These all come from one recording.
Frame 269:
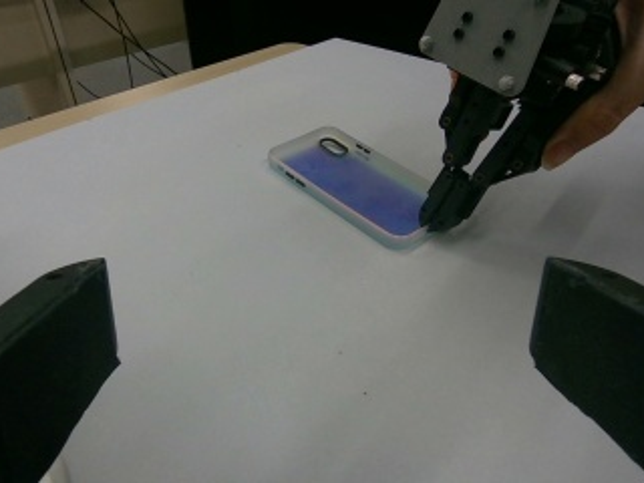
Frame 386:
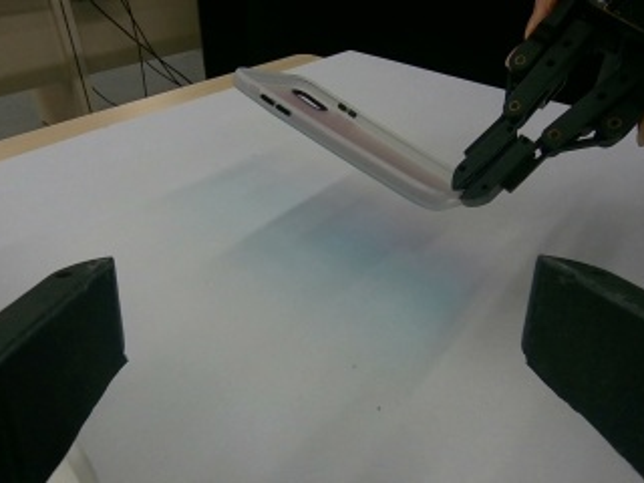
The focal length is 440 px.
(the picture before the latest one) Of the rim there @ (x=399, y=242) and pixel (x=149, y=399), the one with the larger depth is the rim there @ (x=399, y=242).
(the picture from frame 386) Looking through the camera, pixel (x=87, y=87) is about 1563 mm away.
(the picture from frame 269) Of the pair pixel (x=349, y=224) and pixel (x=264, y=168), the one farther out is pixel (x=264, y=168).
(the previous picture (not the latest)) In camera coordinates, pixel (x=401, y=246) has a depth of 295 mm.
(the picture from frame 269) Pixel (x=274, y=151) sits 380 mm from the camera.
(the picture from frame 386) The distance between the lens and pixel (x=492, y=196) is 228 mm.
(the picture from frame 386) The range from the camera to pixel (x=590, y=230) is 339 mm.
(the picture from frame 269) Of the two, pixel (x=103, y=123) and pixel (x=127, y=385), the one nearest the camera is pixel (x=127, y=385).
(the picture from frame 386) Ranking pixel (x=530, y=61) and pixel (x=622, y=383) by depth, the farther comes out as pixel (x=530, y=61).
